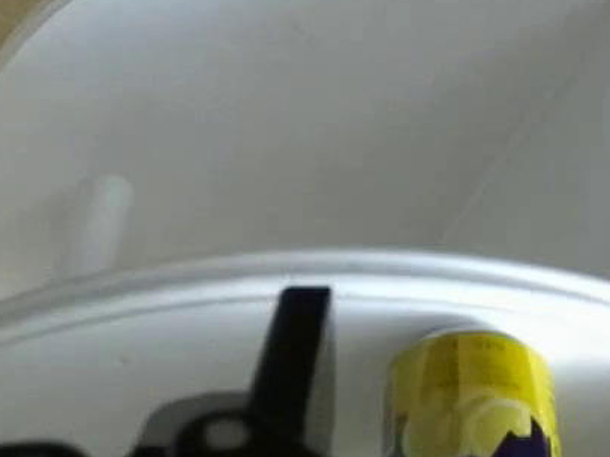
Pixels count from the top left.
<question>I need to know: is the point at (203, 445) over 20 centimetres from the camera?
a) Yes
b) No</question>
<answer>b</answer>
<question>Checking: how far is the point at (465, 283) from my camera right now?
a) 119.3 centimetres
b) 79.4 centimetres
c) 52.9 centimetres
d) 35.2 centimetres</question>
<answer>d</answer>
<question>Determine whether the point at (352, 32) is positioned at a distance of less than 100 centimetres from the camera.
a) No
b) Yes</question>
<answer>b</answer>
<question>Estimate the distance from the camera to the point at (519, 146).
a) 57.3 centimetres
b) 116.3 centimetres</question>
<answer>a</answer>
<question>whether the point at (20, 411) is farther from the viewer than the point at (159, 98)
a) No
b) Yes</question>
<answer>a</answer>
